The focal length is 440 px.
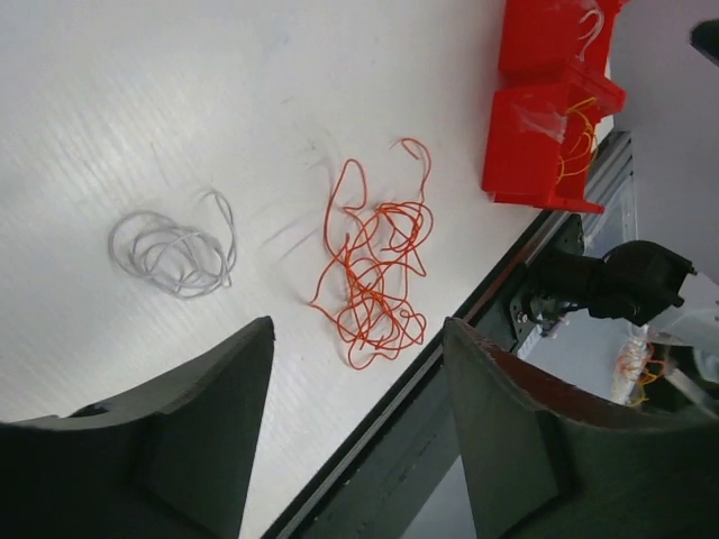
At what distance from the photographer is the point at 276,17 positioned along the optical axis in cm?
27.5

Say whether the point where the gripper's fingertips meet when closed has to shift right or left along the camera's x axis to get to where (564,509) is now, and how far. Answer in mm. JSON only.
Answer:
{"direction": "right", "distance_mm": 31}

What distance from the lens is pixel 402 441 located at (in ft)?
1.449

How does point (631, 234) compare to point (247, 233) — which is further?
point (631, 234)

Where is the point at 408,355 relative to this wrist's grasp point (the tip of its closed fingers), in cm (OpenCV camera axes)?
(4.6, 5.9, 27.8)

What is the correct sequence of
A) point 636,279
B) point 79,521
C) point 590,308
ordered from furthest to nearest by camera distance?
1. point 590,308
2. point 636,279
3. point 79,521

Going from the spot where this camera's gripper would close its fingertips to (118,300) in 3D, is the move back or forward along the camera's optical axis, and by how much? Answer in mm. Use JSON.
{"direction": "forward", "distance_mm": 95}

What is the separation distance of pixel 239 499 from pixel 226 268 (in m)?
0.193

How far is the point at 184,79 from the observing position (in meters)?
0.246

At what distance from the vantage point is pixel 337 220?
338 millimetres

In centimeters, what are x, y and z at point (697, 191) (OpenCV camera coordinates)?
(53.1, -13.6, 69.1)

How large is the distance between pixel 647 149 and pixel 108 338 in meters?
0.789

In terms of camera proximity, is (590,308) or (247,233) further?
(590,308)

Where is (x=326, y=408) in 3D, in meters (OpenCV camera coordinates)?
(-0.030, 0.110, 0.368)

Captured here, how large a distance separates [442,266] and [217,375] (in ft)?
1.186

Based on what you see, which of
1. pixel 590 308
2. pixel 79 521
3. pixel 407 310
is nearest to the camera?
pixel 79 521

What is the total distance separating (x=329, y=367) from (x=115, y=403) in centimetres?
28.8

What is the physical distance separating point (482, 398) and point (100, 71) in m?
0.238

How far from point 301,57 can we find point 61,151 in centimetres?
15.7

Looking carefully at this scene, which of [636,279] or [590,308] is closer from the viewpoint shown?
[636,279]

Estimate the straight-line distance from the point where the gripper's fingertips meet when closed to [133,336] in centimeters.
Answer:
16.9

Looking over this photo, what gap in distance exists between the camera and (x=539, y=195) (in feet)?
1.341

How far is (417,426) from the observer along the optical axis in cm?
45.3

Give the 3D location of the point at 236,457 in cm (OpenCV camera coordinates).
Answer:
(-3.1, 4.4, 10.7)

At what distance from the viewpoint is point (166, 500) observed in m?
0.070

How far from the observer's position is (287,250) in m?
0.314

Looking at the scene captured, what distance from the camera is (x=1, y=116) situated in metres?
0.198
